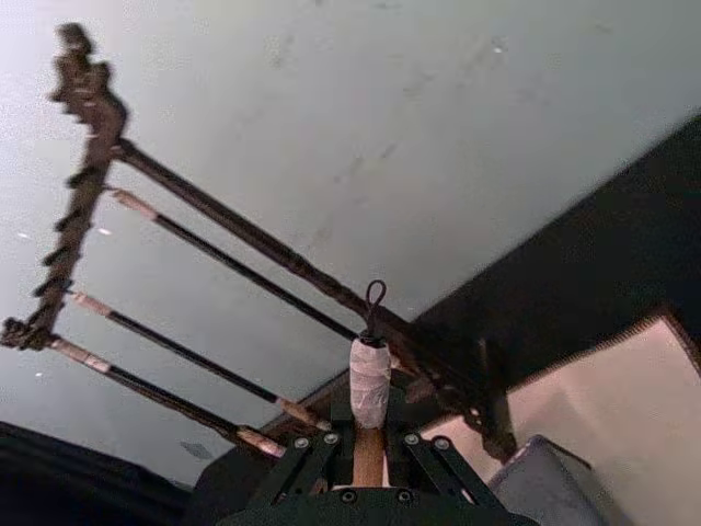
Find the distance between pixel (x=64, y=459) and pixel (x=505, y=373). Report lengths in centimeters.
97.8 centimeters or so.

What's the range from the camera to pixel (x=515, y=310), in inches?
That's 15.3 inches.

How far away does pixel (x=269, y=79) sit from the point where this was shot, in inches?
14.4 inches.

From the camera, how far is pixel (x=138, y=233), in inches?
Pixel (x=138, y=233) sits about 19.8 inches away.

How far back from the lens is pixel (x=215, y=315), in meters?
About 0.585 meters.

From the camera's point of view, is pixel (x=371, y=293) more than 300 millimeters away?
yes

